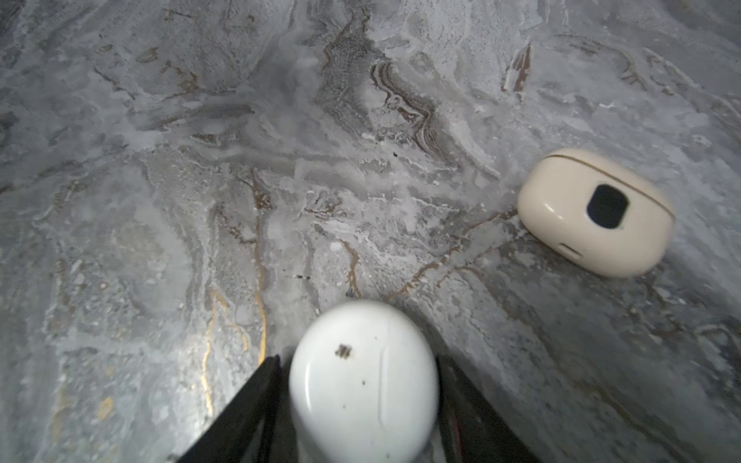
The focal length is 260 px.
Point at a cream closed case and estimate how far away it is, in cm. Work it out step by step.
Location: (593, 212)
Endpoints: (572, 261), (620, 165)
Span in pixels = √((620 − 572)² + (261 − 165)²) = 107 px
Real span ≈ 4.3 cm
Depth = focal length × real span ÷ span in pixels = 260 × 4.3 ÷ 107 = 10.4 cm
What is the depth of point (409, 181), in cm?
13.4
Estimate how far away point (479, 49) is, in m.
0.176
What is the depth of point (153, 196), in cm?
13.1
